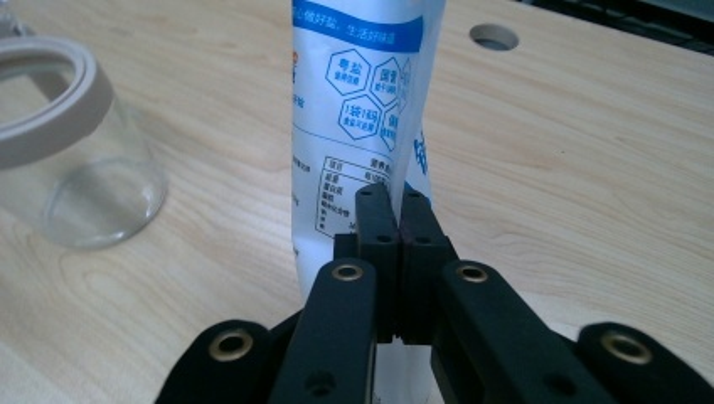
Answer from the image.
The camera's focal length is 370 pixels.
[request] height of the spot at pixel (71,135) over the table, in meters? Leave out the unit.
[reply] 0.081
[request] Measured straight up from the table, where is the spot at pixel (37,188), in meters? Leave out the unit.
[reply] 0.060
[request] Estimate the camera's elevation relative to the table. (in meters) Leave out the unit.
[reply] 0.202
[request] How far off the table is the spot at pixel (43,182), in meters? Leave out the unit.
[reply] 0.063
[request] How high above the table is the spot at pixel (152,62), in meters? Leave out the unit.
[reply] 0.000
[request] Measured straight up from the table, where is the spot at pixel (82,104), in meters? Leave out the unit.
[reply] 0.088
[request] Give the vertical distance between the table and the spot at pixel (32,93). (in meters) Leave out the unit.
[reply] 0.066
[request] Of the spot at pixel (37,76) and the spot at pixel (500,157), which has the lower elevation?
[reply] spot at pixel (500,157)
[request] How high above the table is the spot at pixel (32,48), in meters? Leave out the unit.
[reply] 0.090
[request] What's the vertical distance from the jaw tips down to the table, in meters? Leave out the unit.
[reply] 0.106
